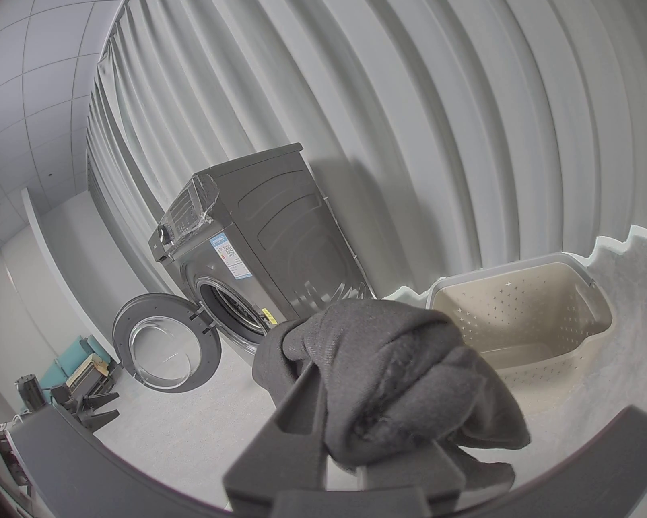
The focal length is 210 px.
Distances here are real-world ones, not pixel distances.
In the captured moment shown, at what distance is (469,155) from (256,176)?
0.708 m

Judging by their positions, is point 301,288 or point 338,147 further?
point 338,147

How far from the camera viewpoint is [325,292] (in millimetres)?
617

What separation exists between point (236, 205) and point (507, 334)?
838 millimetres

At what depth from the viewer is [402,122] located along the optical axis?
0.632 metres

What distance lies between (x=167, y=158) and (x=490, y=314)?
75.11 inches

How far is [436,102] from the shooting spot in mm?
532

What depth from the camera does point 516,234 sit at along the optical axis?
64.1 centimetres

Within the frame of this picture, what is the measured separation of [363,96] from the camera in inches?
24.47

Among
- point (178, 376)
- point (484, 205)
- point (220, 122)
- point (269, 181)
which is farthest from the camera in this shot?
point (220, 122)

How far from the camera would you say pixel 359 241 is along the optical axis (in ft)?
3.071

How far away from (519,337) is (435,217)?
1.799 ft

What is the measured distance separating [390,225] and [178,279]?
34.65 inches

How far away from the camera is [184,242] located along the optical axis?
508 mm

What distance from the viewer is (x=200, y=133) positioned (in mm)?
964

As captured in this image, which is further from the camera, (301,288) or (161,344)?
(161,344)

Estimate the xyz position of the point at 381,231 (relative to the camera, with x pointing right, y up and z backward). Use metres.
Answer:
(0.262, 0.123, -0.922)

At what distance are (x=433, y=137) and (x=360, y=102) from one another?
290 millimetres

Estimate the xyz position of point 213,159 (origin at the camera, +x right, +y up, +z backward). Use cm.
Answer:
(-62.8, 55.1, -103.0)

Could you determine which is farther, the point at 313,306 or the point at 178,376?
the point at 178,376

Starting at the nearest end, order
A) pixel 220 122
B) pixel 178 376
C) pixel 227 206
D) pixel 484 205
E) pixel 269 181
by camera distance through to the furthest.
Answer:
pixel 227 206, pixel 269 181, pixel 484 205, pixel 178 376, pixel 220 122

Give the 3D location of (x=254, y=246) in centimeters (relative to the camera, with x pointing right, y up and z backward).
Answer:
(-15.1, 2.6, -44.8)

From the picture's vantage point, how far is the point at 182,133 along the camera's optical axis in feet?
3.346
